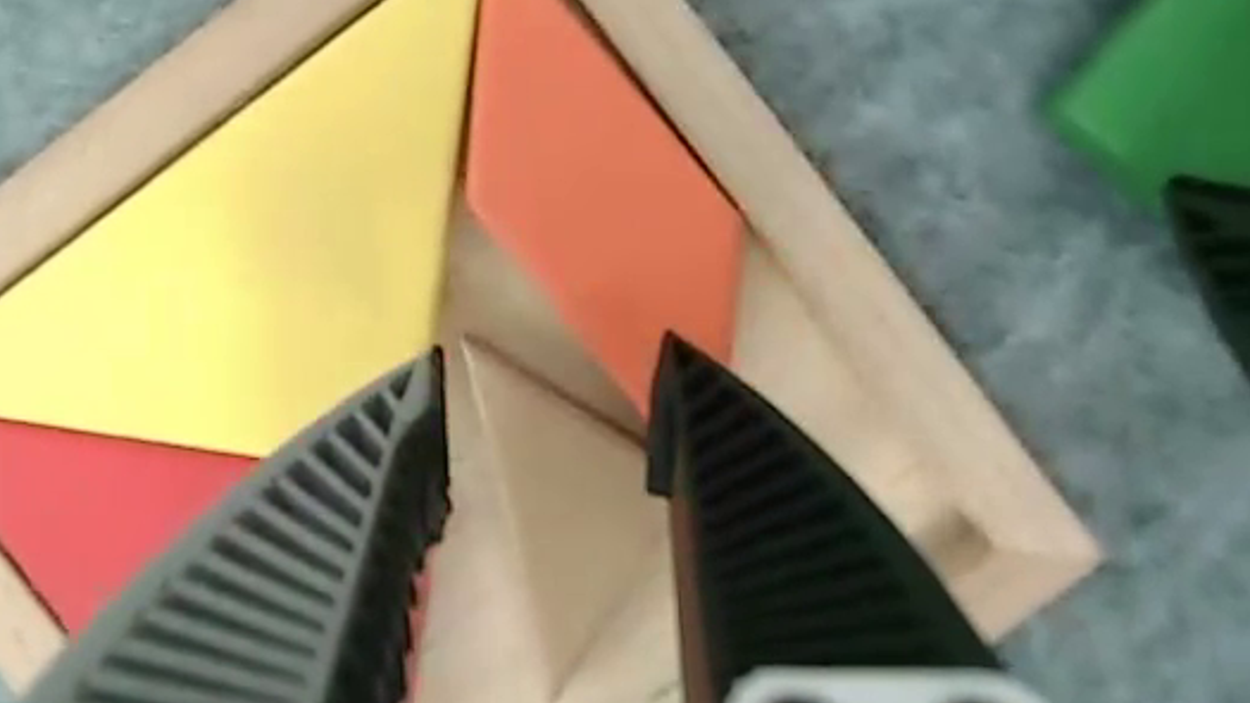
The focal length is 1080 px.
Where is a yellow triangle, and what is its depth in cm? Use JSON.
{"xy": [258, 249], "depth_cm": 12.7}
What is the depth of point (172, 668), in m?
0.080
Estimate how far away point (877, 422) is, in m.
0.134
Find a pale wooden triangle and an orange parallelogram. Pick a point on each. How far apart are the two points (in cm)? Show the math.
Pale wooden triangle: pixel (551, 523), depth ≈ 13.2 cm
Orange parallelogram: pixel (601, 189), depth ≈ 12.8 cm
Gap across the image ≈ 4.1 cm
Depth gap = 13.2 - 12.8 = 0.4 cm
Straight-line distance = √(gap across the image² + depth gap²) = √(4.1² + 0.4²) = 4.1 cm
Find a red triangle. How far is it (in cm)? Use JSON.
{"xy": [65, 499], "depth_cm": 13.0}
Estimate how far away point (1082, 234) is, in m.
0.135
